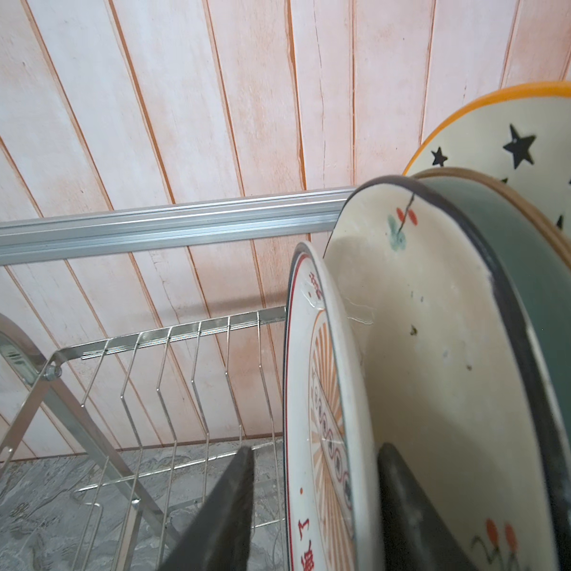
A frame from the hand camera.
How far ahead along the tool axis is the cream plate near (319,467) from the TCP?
~0.047 m
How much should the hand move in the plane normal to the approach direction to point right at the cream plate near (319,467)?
right by 0.004 m, then down by 0.070 m
